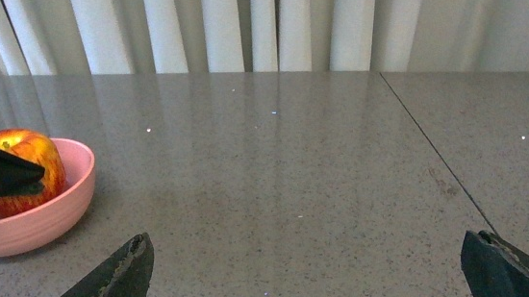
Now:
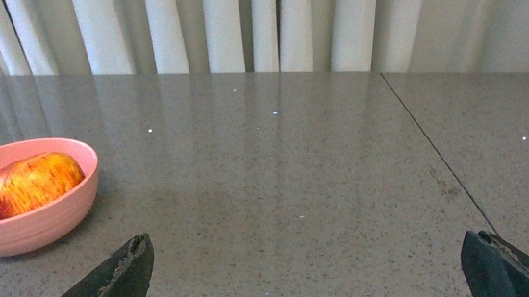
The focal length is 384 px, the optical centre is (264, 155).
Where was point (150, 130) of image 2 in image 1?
[149, 129]
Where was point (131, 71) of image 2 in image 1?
[130, 71]
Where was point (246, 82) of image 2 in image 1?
[245, 81]
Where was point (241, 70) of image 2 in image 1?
[240, 70]
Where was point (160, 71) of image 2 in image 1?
[158, 71]
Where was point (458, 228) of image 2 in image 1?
[457, 227]
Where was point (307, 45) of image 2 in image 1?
[306, 45]
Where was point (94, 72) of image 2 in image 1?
[93, 72]
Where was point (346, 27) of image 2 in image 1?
[345, 26]
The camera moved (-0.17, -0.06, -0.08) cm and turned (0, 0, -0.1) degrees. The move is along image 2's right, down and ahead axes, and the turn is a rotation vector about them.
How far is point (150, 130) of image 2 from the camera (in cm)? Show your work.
Same point in image 1: (149, 129)
Lens distortion: small
Without the rotation = (149, 129) rotated by (0, 0, 0.1) degrees = (149, 129)
Shift in x = 149 - 150 = -1 px, too small to triangulate
Depth ≈ 51.9 cm
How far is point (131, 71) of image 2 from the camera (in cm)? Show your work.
Same point in image 1: (130, 71)
Lens distortion: small
Without the rotation = (130, 71) rotated by (0, 0, 0.1) degrees = (130, 71)
Shift in x = 130 - 131 = -1 px, too small to triangulate
Depth ≈ 73.9 cm
